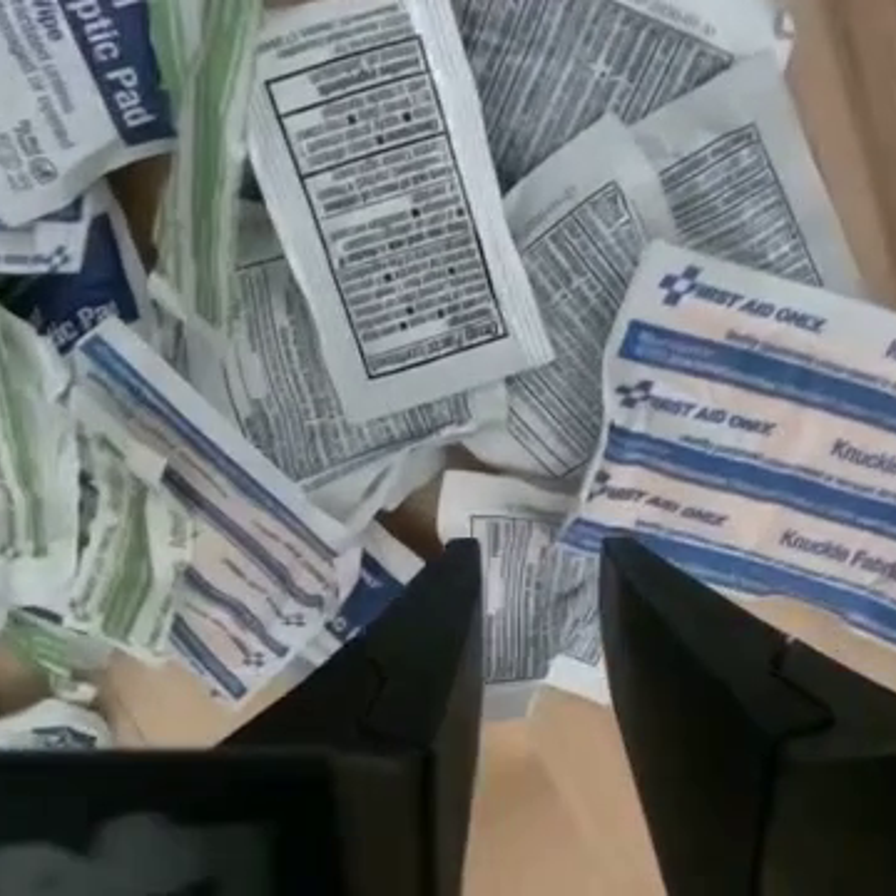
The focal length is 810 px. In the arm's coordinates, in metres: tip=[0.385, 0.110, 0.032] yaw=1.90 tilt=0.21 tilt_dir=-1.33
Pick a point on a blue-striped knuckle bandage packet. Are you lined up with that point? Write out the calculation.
Blue-striped knuckle bandage packet: pixel (859, 449)
Going straight down, the gripper lands at: (576, 502)
Error right in the image ≈ 0.044 m
Error up in the image ≈ 0.011 m
Image right, in the arm's axes = (cos(yaw), sin(yaw)) = (cos(1.90), sin(1.90)) = (-0.323, 0.946)
Image up, in the arm's axes = (-sin(yaw), cos(yaw)) = (-0.946, -0.323)
Move = error right × image right + error up × image up = 0.044 × (-0.323, 0.946) + 0.011 × (-0.946, -0.323) = (-0.025, 0.038) m
Target = tip + move = (0.385, 0.110) + (-0.025, 0.038) = (0.360, 0.148) m
Distance to move = √((-0.025)² + 0.038²) = 0.045 m
Lined up (within 0.02 m)? 0.045 ≥ 0.02, so no
